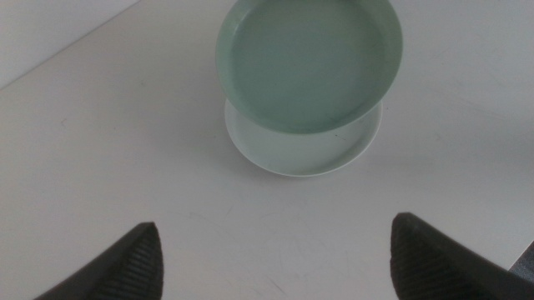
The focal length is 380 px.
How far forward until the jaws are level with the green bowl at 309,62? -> 31.5 cm
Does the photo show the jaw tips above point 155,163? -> no
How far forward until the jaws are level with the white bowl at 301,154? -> 31.2 cm
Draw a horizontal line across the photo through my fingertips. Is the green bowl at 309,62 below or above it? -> above
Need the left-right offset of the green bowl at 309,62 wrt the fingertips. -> 4.2 cm to the right
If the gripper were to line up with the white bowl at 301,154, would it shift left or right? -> right
